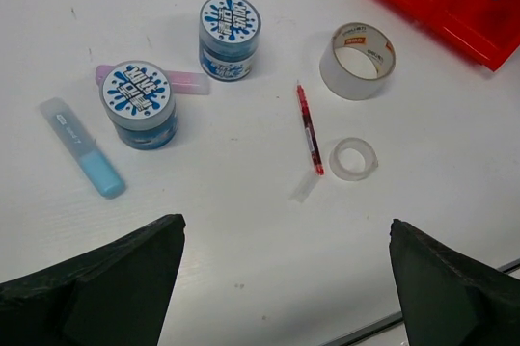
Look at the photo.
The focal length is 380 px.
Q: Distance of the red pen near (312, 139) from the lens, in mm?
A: 445
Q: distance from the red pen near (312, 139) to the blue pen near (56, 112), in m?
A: 0.268
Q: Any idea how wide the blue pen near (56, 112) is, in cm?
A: 2.3
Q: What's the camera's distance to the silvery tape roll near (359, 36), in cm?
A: 48.3
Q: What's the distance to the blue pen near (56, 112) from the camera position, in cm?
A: 37.6
